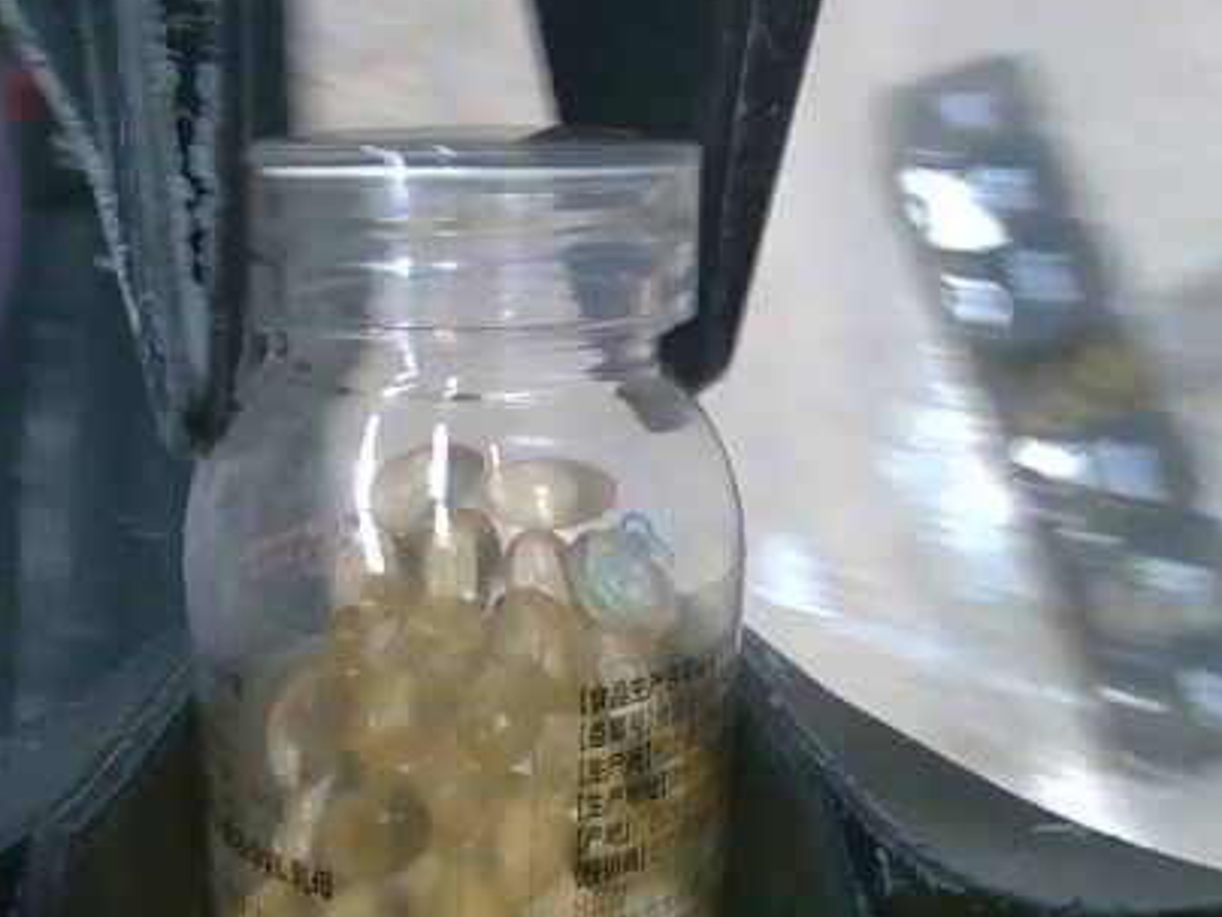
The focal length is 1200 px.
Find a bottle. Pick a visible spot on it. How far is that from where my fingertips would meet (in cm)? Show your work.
Where the fingertips would meet: at (469, 621), depth ≈ 14.9 cm
Bottle: at (467, 549), depth ≈ 8.8 cm
Ahead = object depth - fingertip depth = 8.8 - 14.9 = -6.1 cm
Right of the fingertips ≈ 0.0 cm
Down from the fingertips ≈ -1.3 cm
Distance = √(ahead² + right² + down²) = √((-6.1)² + 0.0² + (-1.3)²) = 6.2 cm
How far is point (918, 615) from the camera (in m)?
0.318
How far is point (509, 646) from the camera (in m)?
0.089
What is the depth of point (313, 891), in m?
0.095
